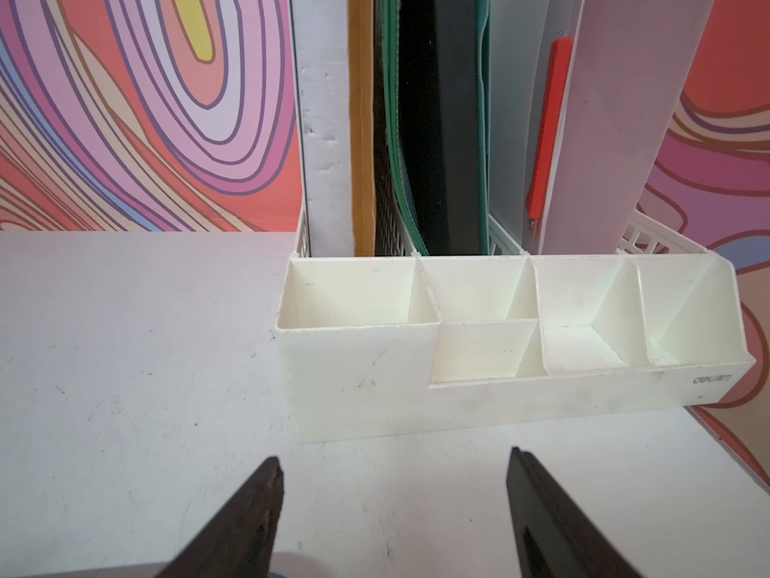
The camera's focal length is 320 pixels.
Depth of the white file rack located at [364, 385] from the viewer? From where the picture was taken, the white file rack located at [364, 385] is about 0.189 m away.
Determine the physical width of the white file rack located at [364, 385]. The estimated width of the white file rack located at [364, 385] is 0.112 m.
